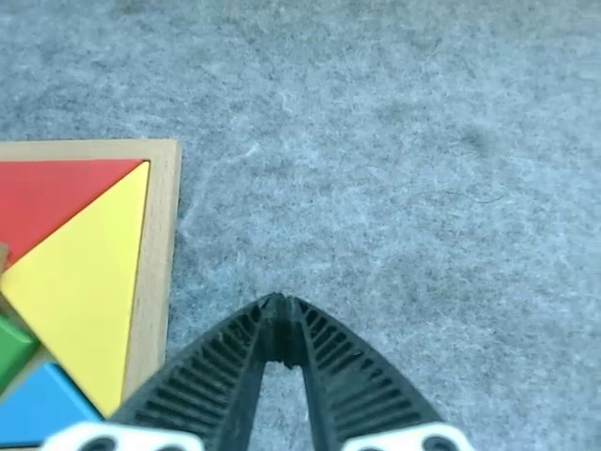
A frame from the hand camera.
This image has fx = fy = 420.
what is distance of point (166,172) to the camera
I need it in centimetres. 16.5 cm, roughly.
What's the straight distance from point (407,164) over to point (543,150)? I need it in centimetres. About 6.0 cm apart.
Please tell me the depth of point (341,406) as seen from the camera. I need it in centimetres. About 8.4 cm.
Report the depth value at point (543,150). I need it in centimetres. Roughly 18.3 cm.
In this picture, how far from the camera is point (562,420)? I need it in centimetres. Roughly 14.4 cm.
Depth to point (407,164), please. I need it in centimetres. It's about 17.8 cm away.
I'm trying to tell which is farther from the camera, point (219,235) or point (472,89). Point (472,89) is further.
